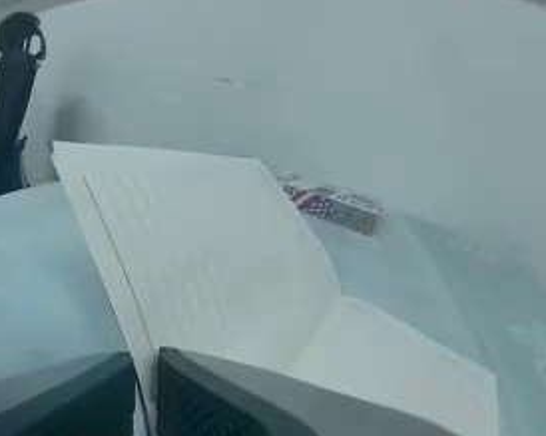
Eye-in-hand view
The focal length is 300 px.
Comparing the spot at pixel (429, 249) with the spot at pixel (363, 287), the object at greater depth is the spot at pixel (429, 249).
Seen from the camera, the spot at pixel (110, 50) lies at a depth of 98 cm.
Measured in 3D, the distance from the spot at pixel (307, 174) to the spot at pixel (373, 269) is 51 cm.
In this photo, of the spot at pixel (307, 174) and the spot at pixel (373, 269), the more distant one is the spot at pixel (307, 174).
As the crow flies, the spot at pixel (385, 206) to the spot at pixel (110, 50) is 111 cm.
Comparing the spot at pixel (385, 206) and the spot at pixel (36, 341), the more distant object is the spot at pixel (385, 206).
